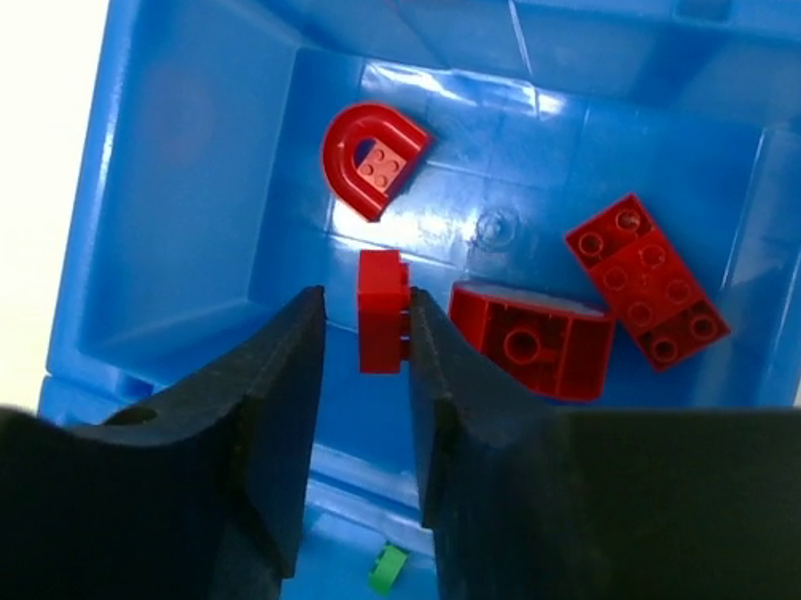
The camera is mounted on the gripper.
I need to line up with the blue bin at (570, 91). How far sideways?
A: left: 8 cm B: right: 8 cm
B
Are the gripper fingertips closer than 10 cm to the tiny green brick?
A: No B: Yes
A
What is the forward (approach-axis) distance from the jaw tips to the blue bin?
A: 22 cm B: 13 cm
B
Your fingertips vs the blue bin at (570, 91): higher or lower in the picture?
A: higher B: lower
B
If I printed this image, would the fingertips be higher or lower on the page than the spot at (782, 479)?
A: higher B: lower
A
